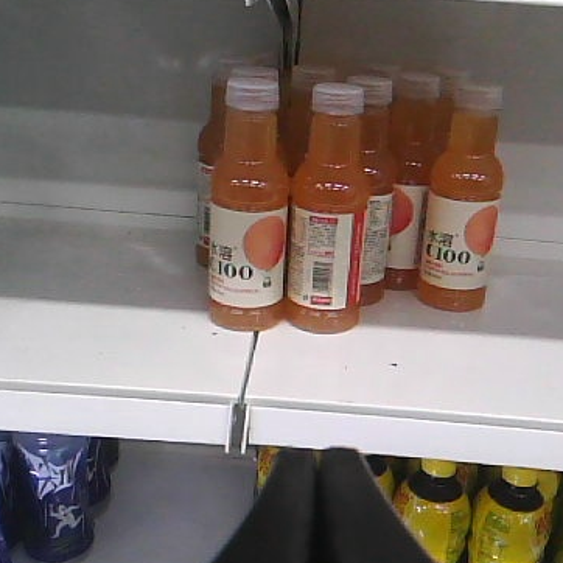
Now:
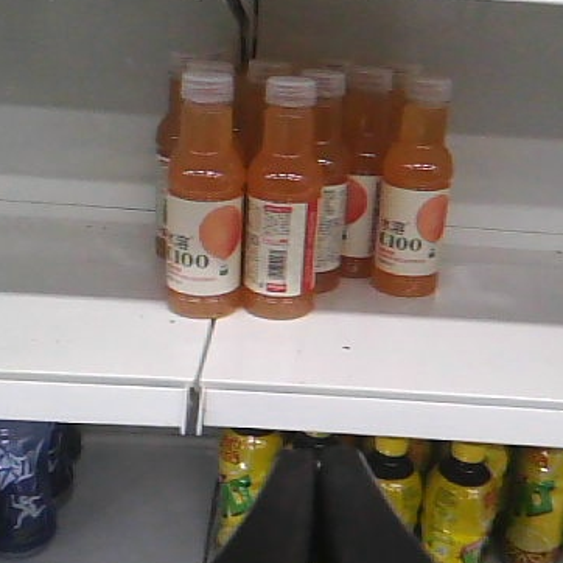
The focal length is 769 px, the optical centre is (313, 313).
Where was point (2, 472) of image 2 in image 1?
[41, 480]
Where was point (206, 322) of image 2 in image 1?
[249, 335]
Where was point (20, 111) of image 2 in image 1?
[65, 119]
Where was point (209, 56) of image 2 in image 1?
[253, 62]
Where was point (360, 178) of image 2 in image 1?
[405, 187]
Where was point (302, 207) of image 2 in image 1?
[348, 218]
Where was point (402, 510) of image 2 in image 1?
[447, 533]
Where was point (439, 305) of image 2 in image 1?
[487, 320]
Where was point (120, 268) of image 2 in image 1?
[162, 278]
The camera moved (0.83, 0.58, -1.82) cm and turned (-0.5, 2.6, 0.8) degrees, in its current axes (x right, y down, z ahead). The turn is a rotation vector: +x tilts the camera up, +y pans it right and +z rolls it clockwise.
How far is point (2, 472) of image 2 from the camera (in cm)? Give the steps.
Same point in image 1: (41, 480)
Lens distortion: small
With the camera's turn undone = (41, 480) rotated by (0.5, -2.6, -0.8) degrees = (4, 480)
Parallax in y = 480 - 472 = 8 px, too small to triangulate
Estimated depth ≈ 74.5 cm
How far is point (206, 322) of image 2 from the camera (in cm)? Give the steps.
Same point in image 1: (249, 335)
Lens distortion: small
With the camera's turn undone = (249, 335) rotated by (0.5, -2.6, -0.8) degrees = (214, 330)
Parallax in x = 214 - 206 = 8 px, too small to triangulate
Estimated depth ≈ 64.6 cm
